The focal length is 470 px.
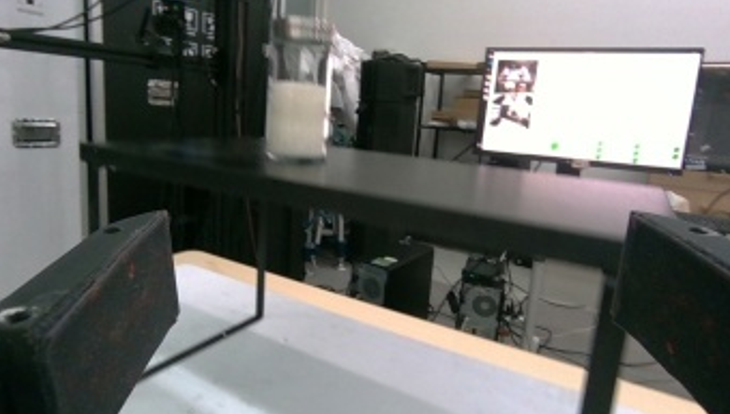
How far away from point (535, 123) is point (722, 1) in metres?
1.776

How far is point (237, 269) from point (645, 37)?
9.089 ft

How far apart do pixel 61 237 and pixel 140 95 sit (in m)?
0.653

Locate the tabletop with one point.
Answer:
[454,196]

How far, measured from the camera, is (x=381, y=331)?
21.84 inches

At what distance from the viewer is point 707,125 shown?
136.1cm

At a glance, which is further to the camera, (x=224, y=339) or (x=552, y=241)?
(x=224, y=339)

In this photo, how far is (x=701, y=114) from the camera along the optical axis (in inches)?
53.74

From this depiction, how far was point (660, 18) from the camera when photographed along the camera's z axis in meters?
2.571

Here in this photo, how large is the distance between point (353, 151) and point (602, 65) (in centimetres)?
125.7

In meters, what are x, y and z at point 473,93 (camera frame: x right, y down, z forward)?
(0.715, -0.753, 3.095)

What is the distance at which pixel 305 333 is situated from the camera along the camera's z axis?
53.9 cm

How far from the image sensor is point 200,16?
207.1 centimetres

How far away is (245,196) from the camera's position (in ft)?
0.922

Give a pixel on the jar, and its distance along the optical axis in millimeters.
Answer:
[299, 89], 325 millimeters

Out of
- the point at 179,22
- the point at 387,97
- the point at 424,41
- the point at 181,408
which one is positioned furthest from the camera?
the point at 424,41

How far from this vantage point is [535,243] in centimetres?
20.2

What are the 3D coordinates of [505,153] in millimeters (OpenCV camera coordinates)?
(468, -180, 1569)

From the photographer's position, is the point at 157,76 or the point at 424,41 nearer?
the point at 157,76

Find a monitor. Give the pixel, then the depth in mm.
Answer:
[591,106], 1431 mm
